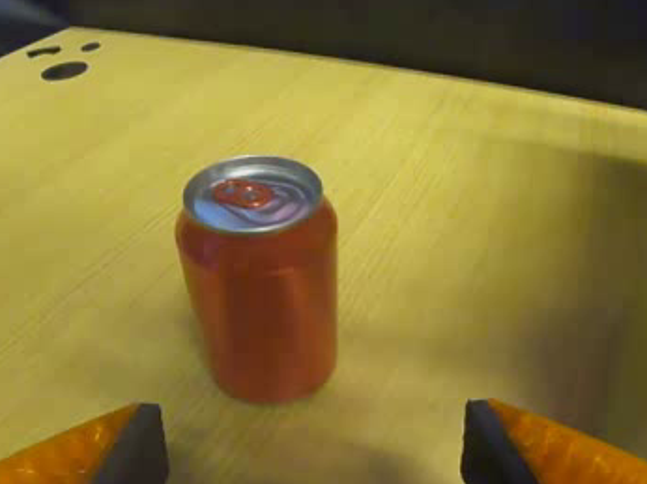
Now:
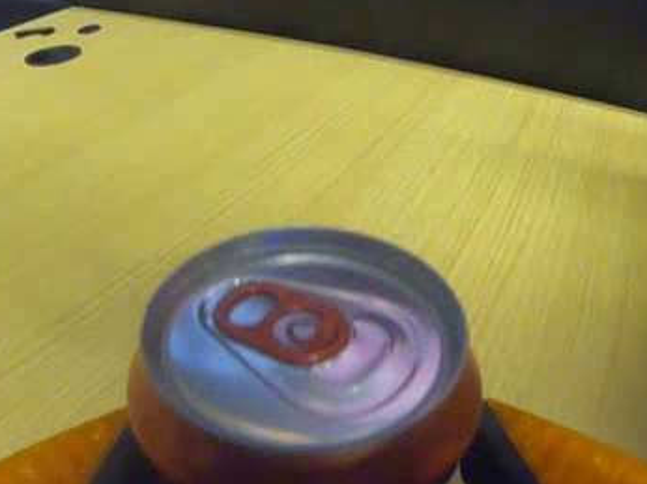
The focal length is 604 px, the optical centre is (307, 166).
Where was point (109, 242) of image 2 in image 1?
[133, 205]
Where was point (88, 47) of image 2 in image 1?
[93, 62]
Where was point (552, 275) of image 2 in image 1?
[445, 211]
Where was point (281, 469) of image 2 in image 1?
[243, 256]
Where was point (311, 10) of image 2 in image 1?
[272, 24]
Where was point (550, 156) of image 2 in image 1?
[457, 130]
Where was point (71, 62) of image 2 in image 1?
[80, 76]
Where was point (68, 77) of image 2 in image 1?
[77, 88]
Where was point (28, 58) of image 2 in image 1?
[43, 74]
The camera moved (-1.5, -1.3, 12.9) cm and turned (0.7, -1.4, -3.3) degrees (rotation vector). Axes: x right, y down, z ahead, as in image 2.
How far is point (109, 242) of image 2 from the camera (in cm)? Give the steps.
Same point in image 1: (133, 205)
Lens distortion: too large to triangulate
Depth: about 28.8 cm
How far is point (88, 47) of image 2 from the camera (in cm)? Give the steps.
Same point in image 1: (93, 62)
Lens distortion: too large to triangulate
Depth: about 56.1 cm
